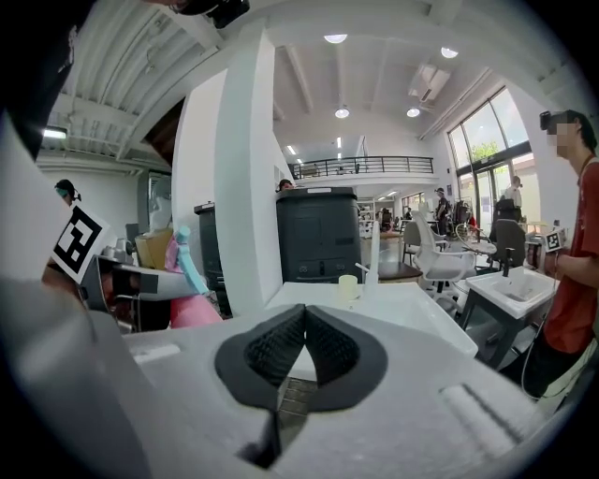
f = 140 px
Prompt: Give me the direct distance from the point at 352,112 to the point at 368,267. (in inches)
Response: approximately 251.5 in

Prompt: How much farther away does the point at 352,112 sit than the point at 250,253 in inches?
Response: approximately 152.0 in

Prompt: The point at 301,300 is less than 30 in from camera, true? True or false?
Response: true

